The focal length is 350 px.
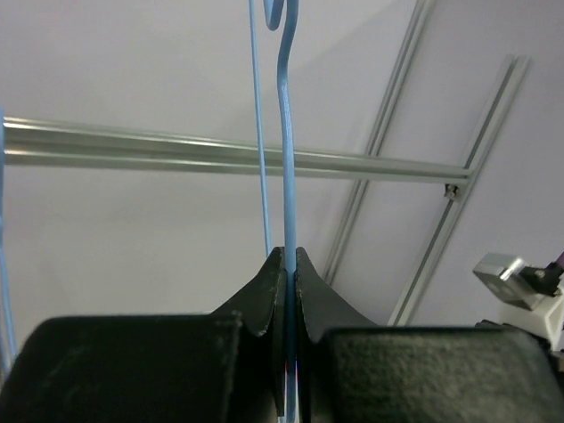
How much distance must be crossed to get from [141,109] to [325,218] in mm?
581

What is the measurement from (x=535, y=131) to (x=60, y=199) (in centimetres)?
84.4

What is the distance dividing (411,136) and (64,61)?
0.71 metres

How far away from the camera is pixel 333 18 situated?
27.80 inches

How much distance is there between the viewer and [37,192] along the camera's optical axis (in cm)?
54.7

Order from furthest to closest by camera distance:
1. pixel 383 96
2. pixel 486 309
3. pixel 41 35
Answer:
pixel 383 96, pixel 486 309, pixel 41 35

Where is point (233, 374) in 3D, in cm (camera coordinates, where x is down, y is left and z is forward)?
(1.8, 0.5, 3.7)

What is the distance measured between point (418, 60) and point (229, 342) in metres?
0.93

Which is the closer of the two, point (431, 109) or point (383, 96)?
point (431, 109)

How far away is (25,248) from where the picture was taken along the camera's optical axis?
57.1 cm

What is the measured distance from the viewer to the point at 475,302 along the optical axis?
0.76 m

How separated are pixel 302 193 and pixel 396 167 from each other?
1.243 feet

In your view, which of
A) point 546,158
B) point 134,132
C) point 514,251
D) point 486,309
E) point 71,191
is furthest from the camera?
point 486,309

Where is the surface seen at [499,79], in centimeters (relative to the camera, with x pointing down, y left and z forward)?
(-25.2, -41.5, 65.2)

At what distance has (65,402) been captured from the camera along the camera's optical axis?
0.03 meters

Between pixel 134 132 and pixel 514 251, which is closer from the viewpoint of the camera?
pixel 134 132

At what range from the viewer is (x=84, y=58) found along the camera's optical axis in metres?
0.51

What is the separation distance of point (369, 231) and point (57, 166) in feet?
2.77

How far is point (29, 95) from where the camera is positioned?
48.9 centimetres

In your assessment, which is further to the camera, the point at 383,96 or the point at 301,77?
the point at 383,96

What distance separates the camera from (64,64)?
0.50 m

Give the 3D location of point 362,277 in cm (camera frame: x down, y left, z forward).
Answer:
(19.3, -23.5, 101.4)

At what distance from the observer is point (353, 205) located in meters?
1.01
